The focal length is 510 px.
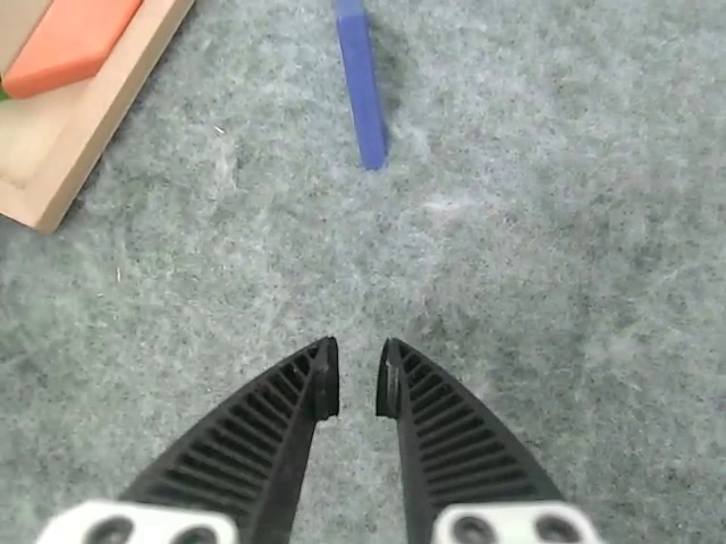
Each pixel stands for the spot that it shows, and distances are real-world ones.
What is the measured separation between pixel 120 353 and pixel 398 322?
0.292ft

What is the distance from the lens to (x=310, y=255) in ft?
0.560

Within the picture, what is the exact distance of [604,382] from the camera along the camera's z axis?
0.550 feet

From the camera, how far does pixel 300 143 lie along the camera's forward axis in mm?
178

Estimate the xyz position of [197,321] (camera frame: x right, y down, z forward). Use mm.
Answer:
(-57, 16, 166)

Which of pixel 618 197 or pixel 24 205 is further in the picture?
pixel 618 197

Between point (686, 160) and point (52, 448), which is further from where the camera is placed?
point (686, 160)

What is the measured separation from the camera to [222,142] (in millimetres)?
177

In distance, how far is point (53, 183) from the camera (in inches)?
6.34

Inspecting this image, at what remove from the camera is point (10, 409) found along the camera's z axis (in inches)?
6.22

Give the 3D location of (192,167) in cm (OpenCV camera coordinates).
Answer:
(-6.2, -3.6, 17.5)

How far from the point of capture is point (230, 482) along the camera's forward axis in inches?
3.42

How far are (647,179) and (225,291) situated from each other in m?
0.152

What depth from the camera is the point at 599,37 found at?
0.192 metres

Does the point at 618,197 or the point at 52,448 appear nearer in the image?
the point at 52,448

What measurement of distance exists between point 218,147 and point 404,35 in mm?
79

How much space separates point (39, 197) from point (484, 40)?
161 mm

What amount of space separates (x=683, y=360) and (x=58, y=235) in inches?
8.28

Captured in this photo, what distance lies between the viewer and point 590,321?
0.561 feet

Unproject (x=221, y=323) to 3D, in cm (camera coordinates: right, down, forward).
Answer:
(-4.9, 1.7, 16.6)

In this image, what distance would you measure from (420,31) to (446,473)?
0.159 meters
